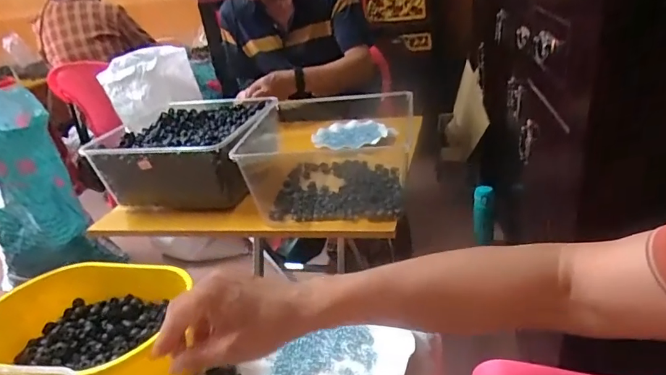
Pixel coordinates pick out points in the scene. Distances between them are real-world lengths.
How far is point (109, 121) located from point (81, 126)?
31.7 cm

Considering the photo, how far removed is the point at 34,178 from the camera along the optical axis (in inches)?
56.30

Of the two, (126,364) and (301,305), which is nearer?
(301,305)

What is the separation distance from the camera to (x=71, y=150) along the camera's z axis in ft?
8.454

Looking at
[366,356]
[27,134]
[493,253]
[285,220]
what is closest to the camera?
[493,253]

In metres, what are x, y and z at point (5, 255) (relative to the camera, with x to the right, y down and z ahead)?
(-1.047, 0.222, 1.554)

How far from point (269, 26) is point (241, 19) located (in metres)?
0.100

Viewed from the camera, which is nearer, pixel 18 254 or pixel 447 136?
pixel 18 254

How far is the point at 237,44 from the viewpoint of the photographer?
4.900ft

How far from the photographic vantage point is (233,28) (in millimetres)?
1424

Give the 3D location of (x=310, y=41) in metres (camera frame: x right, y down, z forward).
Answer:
(-0.065, -0.446, 1.464)

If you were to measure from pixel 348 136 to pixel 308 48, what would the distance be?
1.602 ft

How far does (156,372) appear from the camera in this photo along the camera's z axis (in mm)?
449

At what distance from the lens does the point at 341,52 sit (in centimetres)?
150.5

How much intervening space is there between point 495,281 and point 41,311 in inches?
21.13

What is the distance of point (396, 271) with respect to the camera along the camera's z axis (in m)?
0.422

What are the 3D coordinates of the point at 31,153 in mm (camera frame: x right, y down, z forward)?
(-854, -93, 1389)

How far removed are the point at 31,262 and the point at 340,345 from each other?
142.8cm

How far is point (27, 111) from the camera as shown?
5.005ft

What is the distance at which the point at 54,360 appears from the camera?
512mm

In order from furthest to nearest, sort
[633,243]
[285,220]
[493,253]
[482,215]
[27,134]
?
[482,215] → [27,134] → [285,220] → [493,253] → [633,243]

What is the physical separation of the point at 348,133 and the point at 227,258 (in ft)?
2.678

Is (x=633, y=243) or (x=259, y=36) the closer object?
(x=633, y=243)
